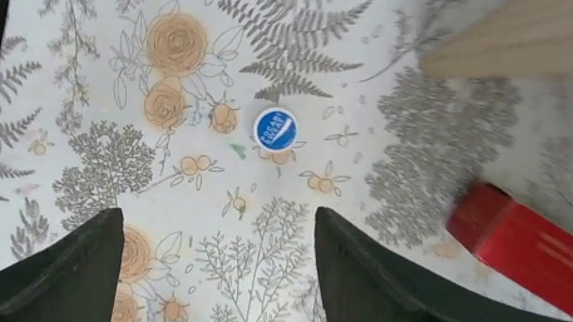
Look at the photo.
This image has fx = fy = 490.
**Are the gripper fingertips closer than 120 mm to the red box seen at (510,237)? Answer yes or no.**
no

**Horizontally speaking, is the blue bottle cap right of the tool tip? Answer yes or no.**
yes

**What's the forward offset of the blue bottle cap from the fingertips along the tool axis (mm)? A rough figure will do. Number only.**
132

